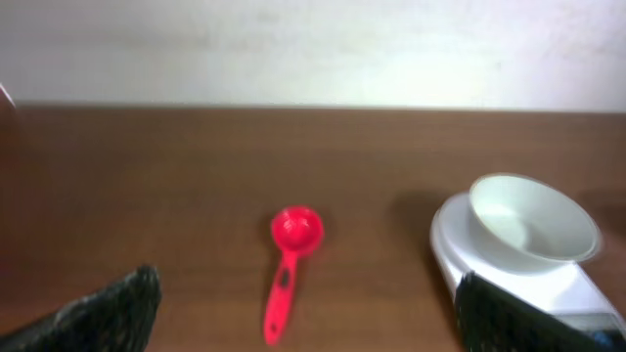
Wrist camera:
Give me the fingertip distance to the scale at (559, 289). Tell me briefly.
About 13.6 inches.
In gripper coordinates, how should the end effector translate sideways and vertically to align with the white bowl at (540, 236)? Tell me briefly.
You'd move 10.0 inches to the right and 5.6 inches down.
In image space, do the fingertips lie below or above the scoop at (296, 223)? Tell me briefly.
The fingertips appear below the scoop at (296, 223) in the photo.
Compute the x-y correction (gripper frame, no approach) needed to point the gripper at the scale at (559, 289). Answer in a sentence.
The gripper should go 9.8 inches to the right and 6.7 inches down.
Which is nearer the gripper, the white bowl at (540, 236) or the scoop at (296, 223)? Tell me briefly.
It would be the scoop.
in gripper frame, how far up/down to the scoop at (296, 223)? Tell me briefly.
The gripper should go 5.9 inches down.
